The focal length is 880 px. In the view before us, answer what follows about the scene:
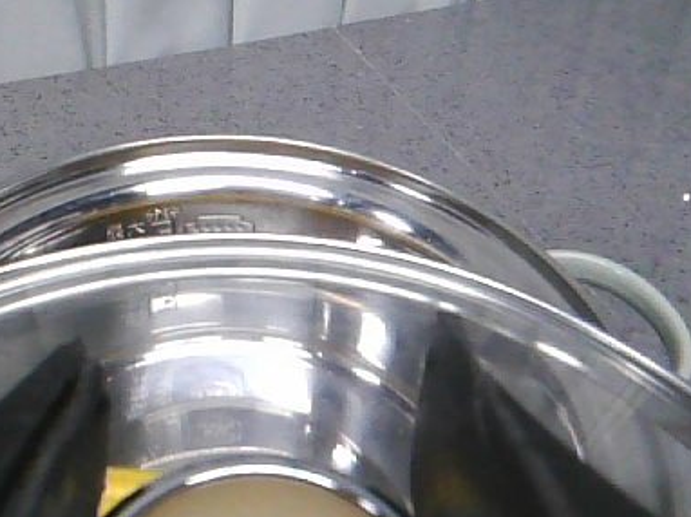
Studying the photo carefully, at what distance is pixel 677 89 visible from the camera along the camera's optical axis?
0.664 meters

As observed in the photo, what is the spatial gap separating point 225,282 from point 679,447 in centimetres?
8.5

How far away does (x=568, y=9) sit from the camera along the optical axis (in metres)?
0.743

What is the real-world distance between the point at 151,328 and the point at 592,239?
1.316 ft

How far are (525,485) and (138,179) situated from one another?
0.247m

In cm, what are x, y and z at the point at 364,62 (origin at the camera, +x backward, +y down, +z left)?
(-64.7, -14.4, -1.4)

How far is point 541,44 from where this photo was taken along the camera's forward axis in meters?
0.693

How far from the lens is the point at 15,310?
0.157 m

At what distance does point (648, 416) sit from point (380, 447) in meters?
0.048

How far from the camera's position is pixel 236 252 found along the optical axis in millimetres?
166

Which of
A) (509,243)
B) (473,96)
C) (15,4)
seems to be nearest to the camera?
(509,243)

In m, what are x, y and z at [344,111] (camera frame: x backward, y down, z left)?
(-0.596, -0.100, 0.001)

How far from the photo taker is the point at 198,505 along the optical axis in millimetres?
99

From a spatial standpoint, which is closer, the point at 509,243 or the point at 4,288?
the point at 4,288

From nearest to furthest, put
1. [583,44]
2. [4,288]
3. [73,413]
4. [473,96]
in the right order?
[73,413]
[4,288]
[473,96]
[583,44]

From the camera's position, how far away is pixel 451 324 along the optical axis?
171 mm

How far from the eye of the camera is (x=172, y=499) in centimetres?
9.9

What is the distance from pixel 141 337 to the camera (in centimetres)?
16.6

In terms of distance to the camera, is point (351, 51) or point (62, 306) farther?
point (351, 51)

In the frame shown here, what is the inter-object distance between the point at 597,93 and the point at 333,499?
1.958 feet

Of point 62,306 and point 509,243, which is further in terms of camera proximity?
point 509,243

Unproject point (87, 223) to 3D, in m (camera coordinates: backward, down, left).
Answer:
(-0.308, -0.012, 0.091)

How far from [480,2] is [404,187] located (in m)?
0.467
